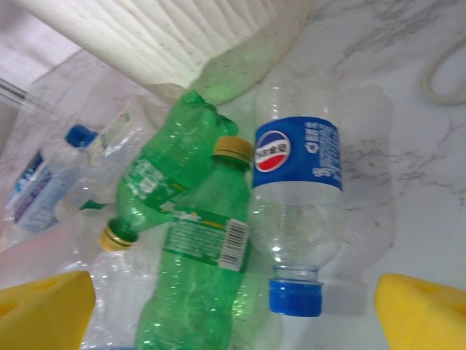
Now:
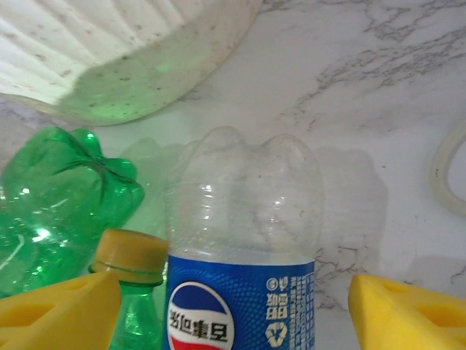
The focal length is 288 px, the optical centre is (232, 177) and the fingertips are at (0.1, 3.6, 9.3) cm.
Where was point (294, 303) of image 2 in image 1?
[322, 136]
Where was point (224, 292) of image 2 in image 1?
[284, 130]
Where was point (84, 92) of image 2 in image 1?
[205, 77]
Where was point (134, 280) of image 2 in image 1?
[236, 157]
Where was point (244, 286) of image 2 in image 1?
[294, 125]
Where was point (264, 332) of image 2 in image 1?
[305, 145]
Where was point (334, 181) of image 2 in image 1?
[357, 105]
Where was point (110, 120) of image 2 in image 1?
[215, 100]
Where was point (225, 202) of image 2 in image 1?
[285, 93]
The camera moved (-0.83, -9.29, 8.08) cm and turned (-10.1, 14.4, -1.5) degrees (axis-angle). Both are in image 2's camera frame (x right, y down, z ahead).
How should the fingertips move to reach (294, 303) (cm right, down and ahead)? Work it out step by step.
Match in image 1: (322, 136)
Lens distortion: small
Corrected for the turn = (322, 136) rotated by (10.1, -14.4, 1.5) degrees = (250, 87)
Parallax in y = 87 - 303 = -216 px
Pixels from centre = 87 - 177 = -90 px
Depth = (focal length * move down - pixels from centre * move ahead) / parallax = (288 * (-9.29) - (-90) * 8.08) / (-216) = (-2675.52 - (-727.2)) / (-216) = -1948.32 / (-216) = 9.0 cm
Right of the camera = (x - centre x) * depth / focal length = (294 - 232) * 9.0 / 288 = 1.9 cm
Down from the camera = (y - centre y) * depth / focal length = (303 - 177) * 9.0 / 288 = 3.9 cm
From the fingertips = (right, down, depth) - fingertips = (1.9, 3.9, 9.0) - (0.1, 3.6, 9.3) = (1.8, 0.3, -0.3) cm
Between the fingers? yes
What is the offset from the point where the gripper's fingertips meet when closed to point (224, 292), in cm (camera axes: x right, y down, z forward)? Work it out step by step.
Match in image 1: (284, 130)
Lens distortion: small
Corrected for the turn = (284, 130) rotated by (10.1, -14.4, 1.5) degrees = (213, 77)
Parallax in y = 77 - 292 = -215 px
Pixels from centre = 77 - 177 = -100 px
Depth = (focal length * move down - pixels from centre * move ahead) / parallax = (288 * (-9.29) - (-100) * 8.08) / (-215) = (-2675.52 - (-808)) / (-215) = -1867.52 / (-215) = 8.7 cm
Right of the camera = (x - centre x) * depth / focal length = (224 - 232) * 8.7 / 288 = -0.2 cm
Down from the camera = (y - centre y) * depth / focal length = (292 - 177) * 8.7 / 288 = 3.5 cm
From the fingertips = (right, down, depth) - fingertips = (-0.2, 3.5, 8.7) - (0.1, 3.6, 9.3) = (-0.3, -0.1, -0.6) cm
Between the fingers? yes
